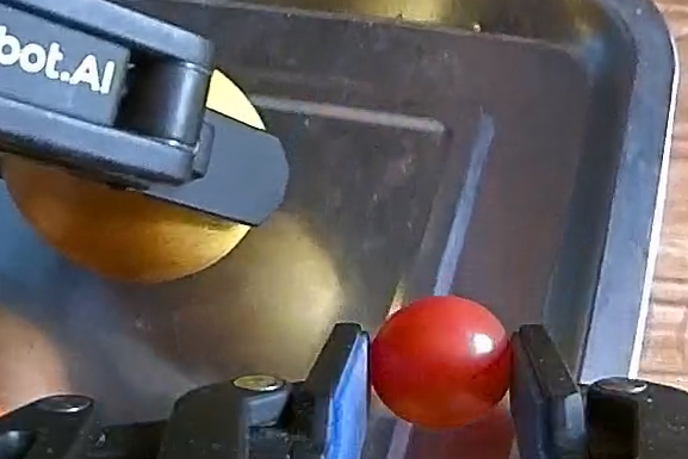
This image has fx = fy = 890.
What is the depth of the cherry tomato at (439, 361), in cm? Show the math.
Actual size ≈ 2.1 cm
Edge pixels: (439, 296), (439, 428)
Size in the image = 428 − 296 = 132 px
Depth = focal length × actual size ÷ size in the image = 890 × 2.1 ÷ 132 = 14.2 cm
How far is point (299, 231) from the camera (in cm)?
20.8
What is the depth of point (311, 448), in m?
0.100
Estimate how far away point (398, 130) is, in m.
0.222
